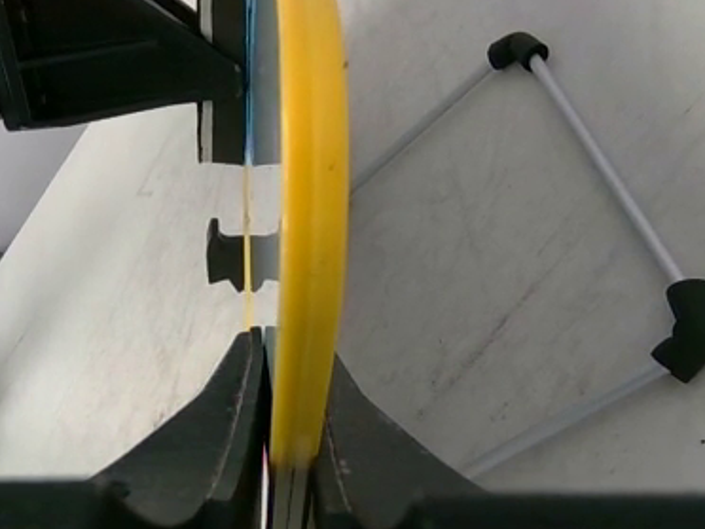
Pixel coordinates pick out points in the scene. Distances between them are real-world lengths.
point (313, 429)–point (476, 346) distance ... 16.2 cm.
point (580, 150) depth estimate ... 24.8 cm.
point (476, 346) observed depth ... 24.3 cm.
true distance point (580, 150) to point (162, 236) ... 29.9 cm.
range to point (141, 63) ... 26.2 cm.
